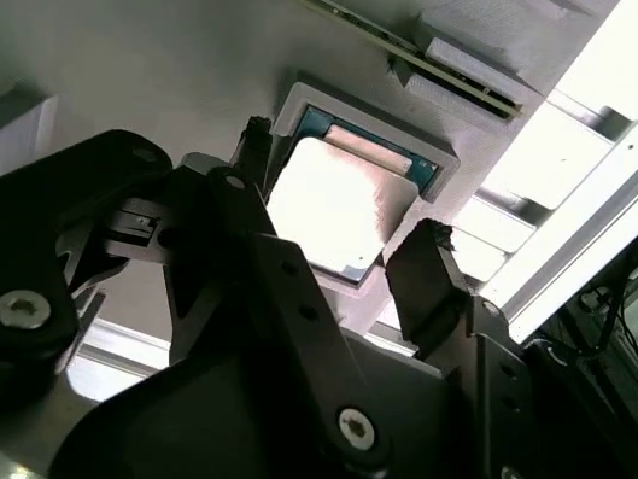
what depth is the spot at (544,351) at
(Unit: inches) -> 4
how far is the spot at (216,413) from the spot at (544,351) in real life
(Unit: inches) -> 3
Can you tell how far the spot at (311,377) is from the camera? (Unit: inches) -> 3
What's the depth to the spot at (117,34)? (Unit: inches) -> 6
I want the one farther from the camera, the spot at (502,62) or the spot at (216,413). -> spot at (502,62)
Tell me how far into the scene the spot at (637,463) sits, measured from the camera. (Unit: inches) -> 3
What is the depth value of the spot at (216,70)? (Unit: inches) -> 6
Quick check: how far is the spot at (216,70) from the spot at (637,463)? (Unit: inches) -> 6
